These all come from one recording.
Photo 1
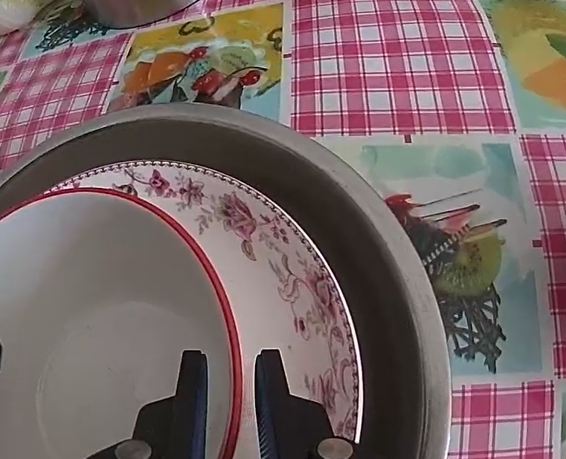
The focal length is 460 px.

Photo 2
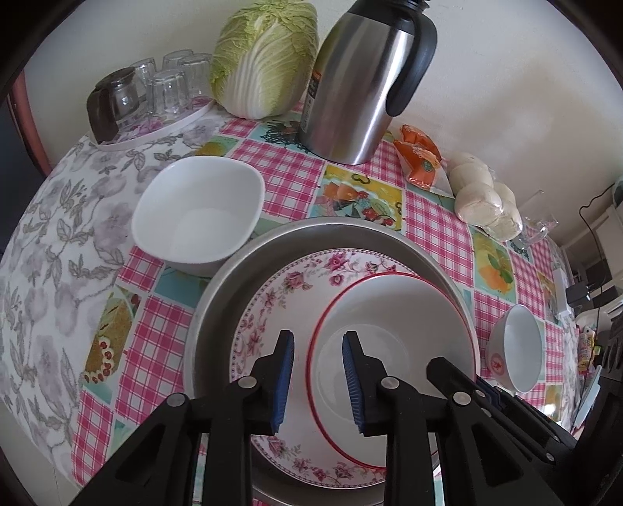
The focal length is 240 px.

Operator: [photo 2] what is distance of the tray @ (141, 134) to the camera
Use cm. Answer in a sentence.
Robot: The z-distance from the camera to the tray @ (141, 134) is 26.3 centimetres.
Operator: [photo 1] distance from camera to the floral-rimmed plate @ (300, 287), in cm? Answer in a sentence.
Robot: The camera is separated from the floral-rimmed plate @ (300, 287) by 15.4 centimetres.
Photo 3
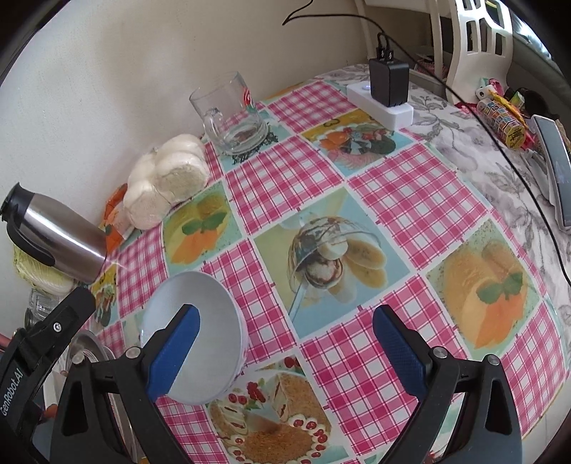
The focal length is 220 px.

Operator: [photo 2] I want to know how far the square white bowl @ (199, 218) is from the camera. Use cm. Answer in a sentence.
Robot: The camera sees the square white bowl @ (199, 218) at a depth of 22.4 centimetres.
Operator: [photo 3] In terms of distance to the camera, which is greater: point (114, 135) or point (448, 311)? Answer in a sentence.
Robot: Of point (114, 135) and point (448, 311), the one with the larger depth is point (114, 135).
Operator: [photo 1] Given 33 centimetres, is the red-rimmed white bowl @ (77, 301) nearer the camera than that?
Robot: Yes.
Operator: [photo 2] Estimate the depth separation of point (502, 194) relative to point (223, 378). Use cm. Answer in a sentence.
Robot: Point (502, 194) is farther from the camera than point (223, 378) by 17.2 centimetres.
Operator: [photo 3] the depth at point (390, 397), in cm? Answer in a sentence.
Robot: Point (390, 397) lies at roughly 12.9 centimetres from the camera.
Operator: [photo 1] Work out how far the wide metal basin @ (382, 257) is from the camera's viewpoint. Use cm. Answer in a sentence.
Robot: From the lens, the wide metal basin @ (382, 257) is about 13.9 centimetres away.
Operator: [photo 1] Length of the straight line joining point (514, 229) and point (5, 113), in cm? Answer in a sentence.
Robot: A string stretched from point (514, 229) to point (5, 113) would measure 34.9 centimetres.
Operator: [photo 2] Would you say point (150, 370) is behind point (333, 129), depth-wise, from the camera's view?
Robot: No.
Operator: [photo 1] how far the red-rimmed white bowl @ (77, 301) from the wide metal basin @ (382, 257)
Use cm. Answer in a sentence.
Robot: The Euclidean distance from the red-rimmed white bowl @ (77, 301) to the wide metal basin @ (382, 257) measures 11.2 centimetres.
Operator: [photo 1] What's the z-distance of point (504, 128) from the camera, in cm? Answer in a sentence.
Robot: The camera's distance to point (504, 128) comes out to 21.7 centimetres.
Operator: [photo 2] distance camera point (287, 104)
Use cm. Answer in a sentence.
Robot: Point (287, 104) has a depth from the camera of 29.2 centimetres.
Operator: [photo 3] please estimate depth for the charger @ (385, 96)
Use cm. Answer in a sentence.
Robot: Seen from the camera, the charger @ (385, 96) lies at a depth of 21.4 centimetres.
